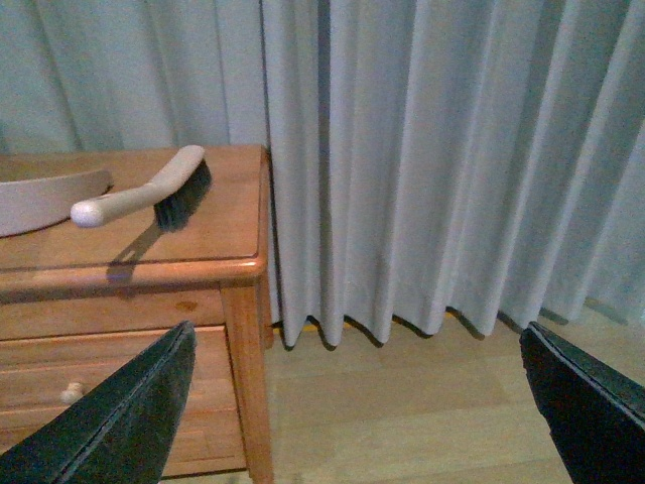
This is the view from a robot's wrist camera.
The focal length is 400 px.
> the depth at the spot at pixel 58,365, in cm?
46.9 cm.
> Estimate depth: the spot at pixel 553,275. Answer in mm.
1107 mm.
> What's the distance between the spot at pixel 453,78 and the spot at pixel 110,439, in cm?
82.3 cm.
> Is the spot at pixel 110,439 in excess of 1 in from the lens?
Yes.
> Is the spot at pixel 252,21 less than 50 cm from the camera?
No.
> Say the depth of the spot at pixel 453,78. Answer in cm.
75.6 cm.
